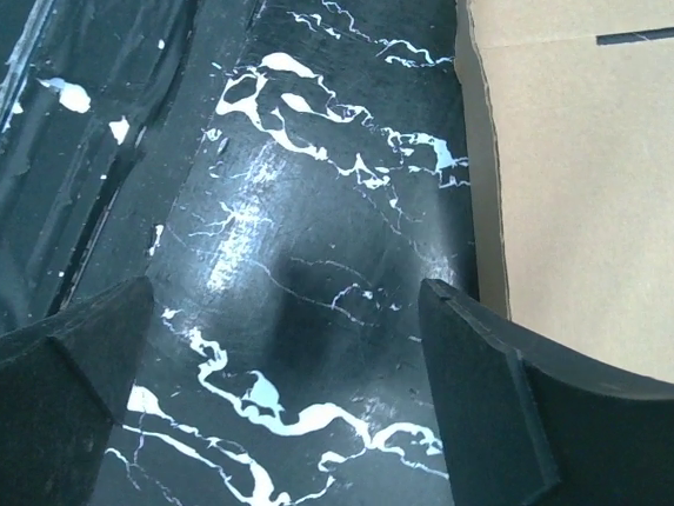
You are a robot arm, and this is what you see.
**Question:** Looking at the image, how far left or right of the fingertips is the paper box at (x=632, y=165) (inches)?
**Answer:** Close to 6.0 inches right.

